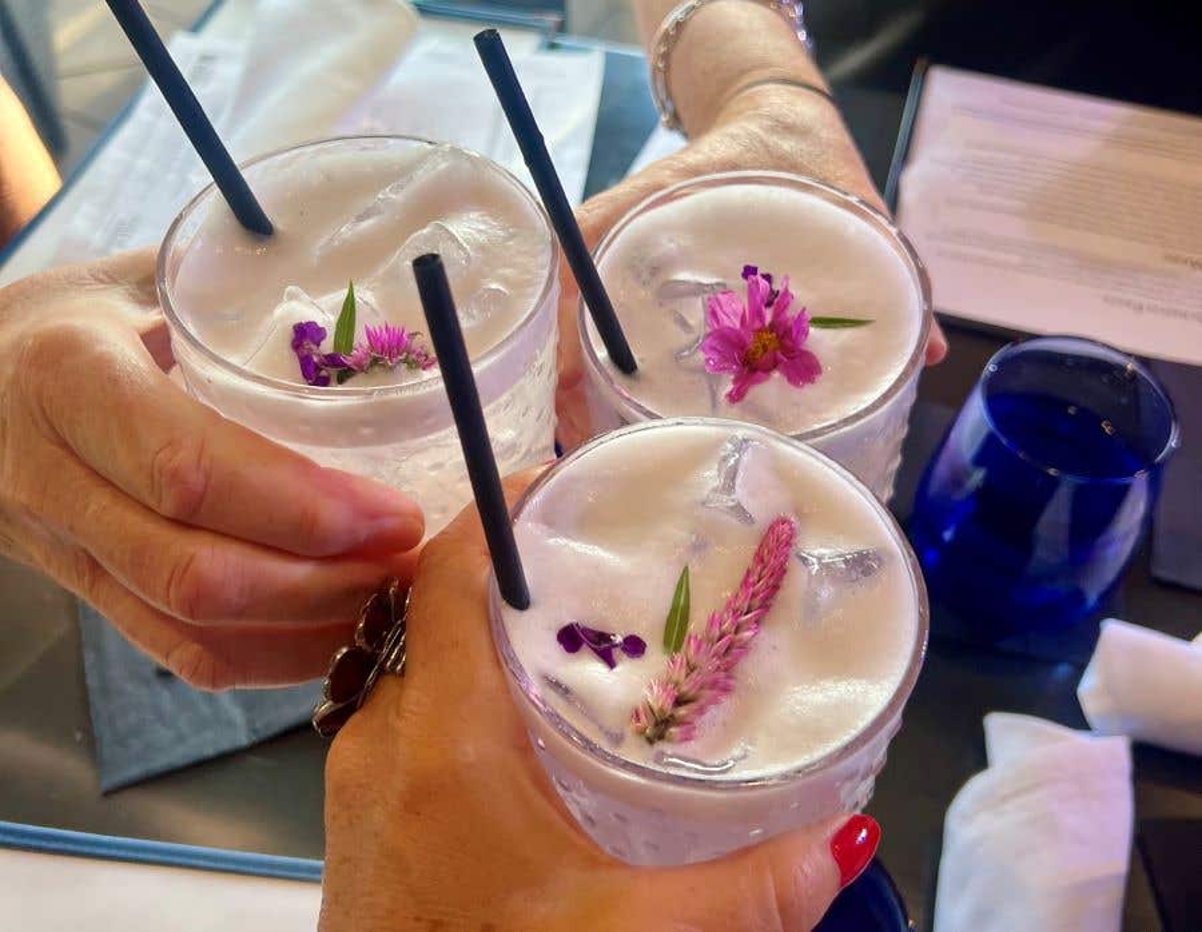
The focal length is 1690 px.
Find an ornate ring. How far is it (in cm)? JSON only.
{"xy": [365, 658], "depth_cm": 43.1}
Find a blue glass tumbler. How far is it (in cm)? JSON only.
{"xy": [1043, 486], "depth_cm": 47.9}
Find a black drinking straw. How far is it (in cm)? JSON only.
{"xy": [472, 426], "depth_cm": 37.4}
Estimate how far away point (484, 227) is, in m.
0.474
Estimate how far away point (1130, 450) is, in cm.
50.8
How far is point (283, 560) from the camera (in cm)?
43.4
